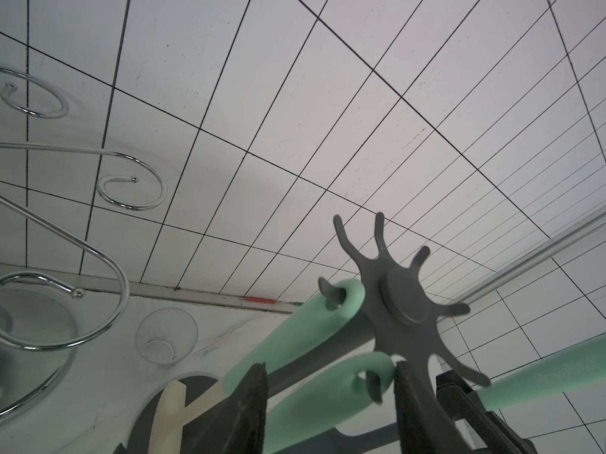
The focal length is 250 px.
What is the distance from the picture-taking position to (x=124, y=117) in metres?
0.310

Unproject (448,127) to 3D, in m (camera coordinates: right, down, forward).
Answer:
(0.211, -0.135, 0.351)

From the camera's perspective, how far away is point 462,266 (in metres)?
0.631

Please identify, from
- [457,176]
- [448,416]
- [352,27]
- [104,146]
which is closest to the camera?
[448,416]

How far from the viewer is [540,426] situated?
22.13 inches

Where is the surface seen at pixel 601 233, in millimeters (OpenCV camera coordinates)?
(723, 14, 549)

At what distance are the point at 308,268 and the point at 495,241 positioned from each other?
1.490 feet

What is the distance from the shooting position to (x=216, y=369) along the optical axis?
430 millimetres

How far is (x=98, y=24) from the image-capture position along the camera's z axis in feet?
0.826

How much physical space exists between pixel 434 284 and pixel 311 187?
49.3 centimetres

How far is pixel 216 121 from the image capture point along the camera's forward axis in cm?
32.1

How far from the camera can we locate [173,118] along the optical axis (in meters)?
0.316

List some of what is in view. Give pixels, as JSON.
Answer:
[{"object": "mint handle", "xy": [305, 326]}, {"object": "clear glass", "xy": [166, 336]}]

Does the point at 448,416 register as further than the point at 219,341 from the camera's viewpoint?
No

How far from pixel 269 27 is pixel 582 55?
40.0 centimetres

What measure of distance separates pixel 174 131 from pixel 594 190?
801 millimetres

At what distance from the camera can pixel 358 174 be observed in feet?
1.287

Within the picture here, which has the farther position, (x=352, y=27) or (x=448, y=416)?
(x=352, y=27)
